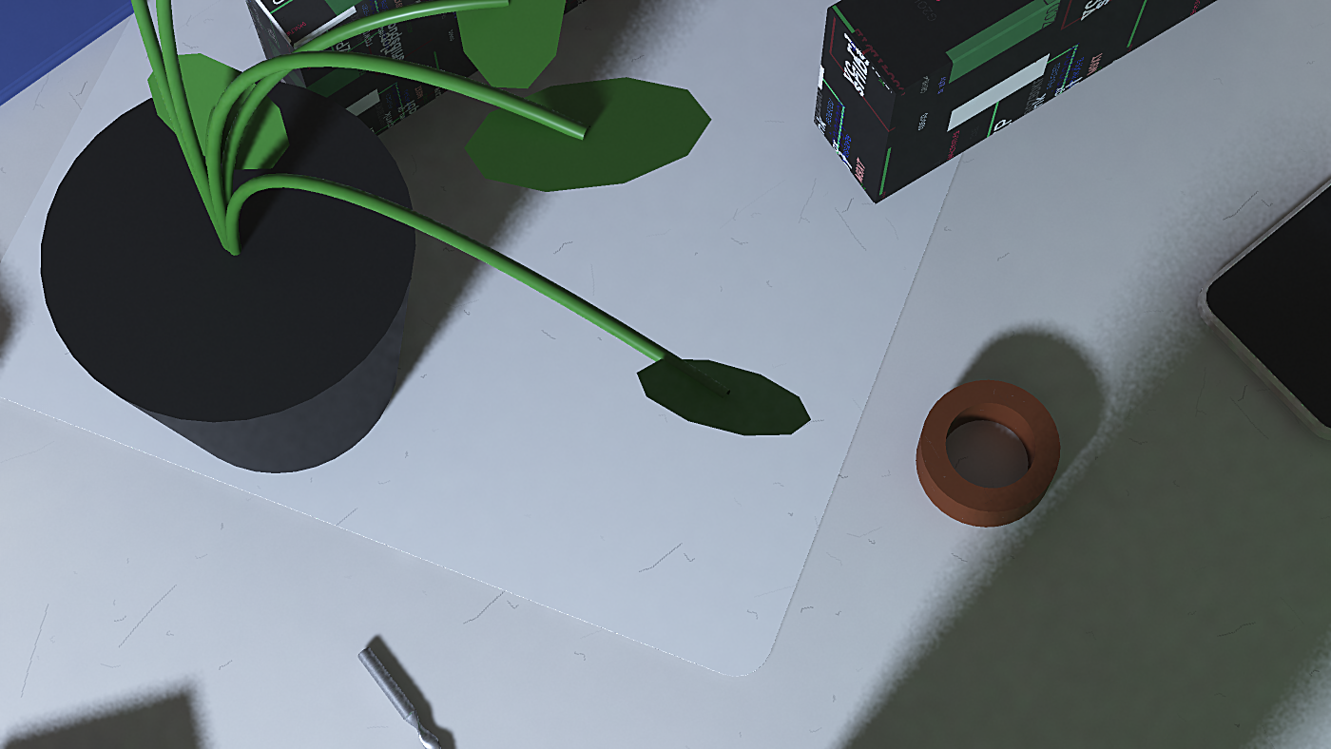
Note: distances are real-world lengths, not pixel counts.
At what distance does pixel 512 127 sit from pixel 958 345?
0.351 metres

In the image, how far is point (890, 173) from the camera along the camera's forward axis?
33.54 inches

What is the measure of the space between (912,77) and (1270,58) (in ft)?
0.600

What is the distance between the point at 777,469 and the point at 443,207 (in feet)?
0.533

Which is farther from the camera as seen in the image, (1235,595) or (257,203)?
(1235,595)

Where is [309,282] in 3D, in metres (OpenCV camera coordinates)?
(-0.115, -0.030, 0.744)

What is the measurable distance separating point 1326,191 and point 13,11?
0.507 m

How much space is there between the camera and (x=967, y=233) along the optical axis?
0.869 meters

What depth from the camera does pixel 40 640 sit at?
32.16 inches

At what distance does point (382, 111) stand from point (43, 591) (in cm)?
21.6

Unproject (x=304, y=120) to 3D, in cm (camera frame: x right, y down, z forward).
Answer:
(-12.0, -8.4, 76.4)

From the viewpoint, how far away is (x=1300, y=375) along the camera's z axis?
839mm

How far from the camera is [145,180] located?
757 mm

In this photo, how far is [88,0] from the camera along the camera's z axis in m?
0.895

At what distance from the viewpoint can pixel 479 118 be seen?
2.908ft

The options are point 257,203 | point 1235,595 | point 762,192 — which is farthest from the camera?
point 762,192

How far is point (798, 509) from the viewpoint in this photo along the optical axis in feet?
2.727

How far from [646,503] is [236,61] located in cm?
24.1

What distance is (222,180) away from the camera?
0.700 m

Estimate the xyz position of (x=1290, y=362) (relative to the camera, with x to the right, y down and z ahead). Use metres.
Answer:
(0.228, -0.004, 0.841)

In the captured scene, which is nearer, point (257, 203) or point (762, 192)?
point (257, 203)

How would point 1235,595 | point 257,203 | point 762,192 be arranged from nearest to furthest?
point 257,203, point 1235,595, point 762,192
